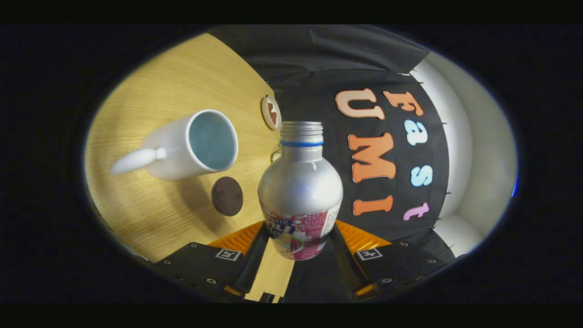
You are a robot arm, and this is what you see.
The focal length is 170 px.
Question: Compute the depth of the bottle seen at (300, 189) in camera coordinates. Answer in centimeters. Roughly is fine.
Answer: I'd say 10 centimeters.

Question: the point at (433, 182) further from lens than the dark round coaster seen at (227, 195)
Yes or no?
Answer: yes

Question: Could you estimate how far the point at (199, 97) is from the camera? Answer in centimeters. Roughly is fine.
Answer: It's roughly 19 centimeters from the lens.

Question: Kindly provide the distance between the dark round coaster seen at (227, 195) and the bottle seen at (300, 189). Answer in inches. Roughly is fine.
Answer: It's about 10 inches.

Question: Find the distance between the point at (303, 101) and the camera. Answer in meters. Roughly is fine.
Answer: The point at (303, 101) sits about 0.77 meters away.

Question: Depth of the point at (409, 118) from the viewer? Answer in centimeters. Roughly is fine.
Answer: Estimated at 69 centimeters.

